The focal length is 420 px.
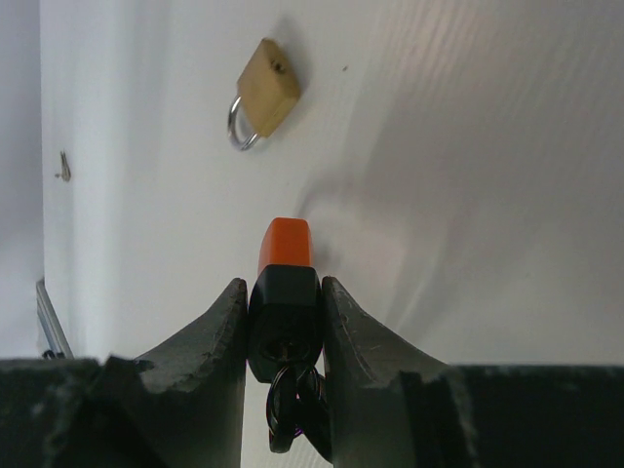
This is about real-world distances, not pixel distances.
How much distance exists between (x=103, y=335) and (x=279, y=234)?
45.3 cm

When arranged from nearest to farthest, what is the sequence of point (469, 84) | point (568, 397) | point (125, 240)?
1. point (568, 397)
2. point (469, 84)
3. point (125, 240)

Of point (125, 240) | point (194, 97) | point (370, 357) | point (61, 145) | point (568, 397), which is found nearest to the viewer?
point (568, 397)

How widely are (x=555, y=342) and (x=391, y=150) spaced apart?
0.086 meters

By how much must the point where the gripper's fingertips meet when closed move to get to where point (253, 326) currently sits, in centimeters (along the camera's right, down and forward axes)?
(-0.7, 0.8, -3.0)

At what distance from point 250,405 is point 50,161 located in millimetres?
562

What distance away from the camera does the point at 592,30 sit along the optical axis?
0.381 ft

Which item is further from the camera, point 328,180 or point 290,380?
point 328,180

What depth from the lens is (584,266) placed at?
0.404ft

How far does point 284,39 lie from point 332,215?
0.092 m

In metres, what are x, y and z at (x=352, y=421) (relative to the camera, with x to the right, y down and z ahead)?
(0.007, 0.031, 0.070)

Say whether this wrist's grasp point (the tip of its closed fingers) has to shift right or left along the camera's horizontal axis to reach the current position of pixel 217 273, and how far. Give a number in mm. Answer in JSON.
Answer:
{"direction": "left", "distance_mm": 53}

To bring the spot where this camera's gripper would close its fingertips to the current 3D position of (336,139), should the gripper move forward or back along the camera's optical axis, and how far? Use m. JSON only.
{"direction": "forward", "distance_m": 0.039}

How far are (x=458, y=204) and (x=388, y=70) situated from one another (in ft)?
0.194

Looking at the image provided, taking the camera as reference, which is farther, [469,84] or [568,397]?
[469,84]

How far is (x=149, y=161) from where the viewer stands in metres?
0.342

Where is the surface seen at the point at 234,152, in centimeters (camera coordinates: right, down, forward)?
(-4.7, -4.9, 24.9)

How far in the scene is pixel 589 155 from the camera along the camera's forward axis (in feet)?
0.392

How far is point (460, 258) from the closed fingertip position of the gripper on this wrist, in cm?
6.2

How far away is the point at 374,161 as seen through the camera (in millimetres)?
173

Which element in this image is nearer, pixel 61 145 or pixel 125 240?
pixel 125 240

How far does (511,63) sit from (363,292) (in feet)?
0.333

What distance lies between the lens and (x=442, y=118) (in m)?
0.150

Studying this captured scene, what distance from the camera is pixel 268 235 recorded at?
144 mm

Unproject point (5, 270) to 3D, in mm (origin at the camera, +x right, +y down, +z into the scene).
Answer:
(-598, 71, 776)

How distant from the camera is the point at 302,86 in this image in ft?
0.654

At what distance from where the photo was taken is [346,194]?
0.186m
